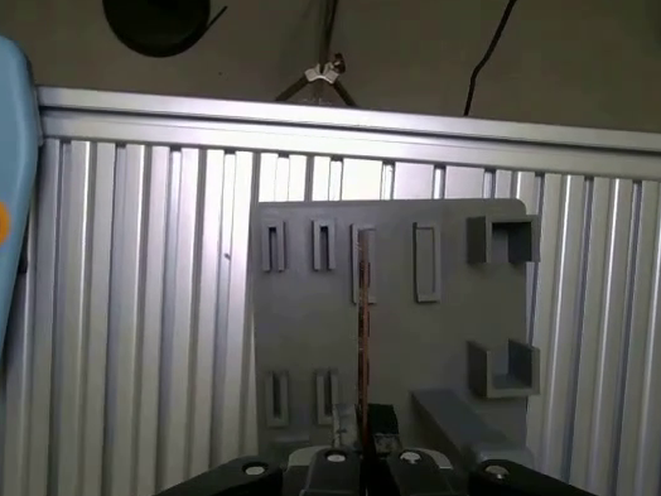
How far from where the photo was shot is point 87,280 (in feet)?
1.185

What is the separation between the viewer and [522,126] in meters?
0.386

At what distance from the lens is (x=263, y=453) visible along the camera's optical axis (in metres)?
0.365

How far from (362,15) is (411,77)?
0.598 ft

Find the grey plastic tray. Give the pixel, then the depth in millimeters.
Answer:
(445, 340), 375 millimeters

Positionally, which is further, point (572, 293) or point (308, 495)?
point (572, 293)

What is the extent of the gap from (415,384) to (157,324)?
0.198 metres

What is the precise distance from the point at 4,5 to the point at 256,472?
139.1cm

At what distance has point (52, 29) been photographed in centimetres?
113.6

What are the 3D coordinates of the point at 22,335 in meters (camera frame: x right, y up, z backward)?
(-0.226, -0.064, -0.356)

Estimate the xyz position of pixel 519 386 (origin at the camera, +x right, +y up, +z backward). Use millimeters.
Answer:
(133, -98, -348)

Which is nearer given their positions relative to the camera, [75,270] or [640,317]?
[75,270]

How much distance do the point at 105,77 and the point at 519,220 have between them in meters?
1.093

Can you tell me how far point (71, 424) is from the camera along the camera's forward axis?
358mm

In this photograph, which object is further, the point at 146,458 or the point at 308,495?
the point at 146,458

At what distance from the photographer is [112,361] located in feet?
1.191

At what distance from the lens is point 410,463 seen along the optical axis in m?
0.117

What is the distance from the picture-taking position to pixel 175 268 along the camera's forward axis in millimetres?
366
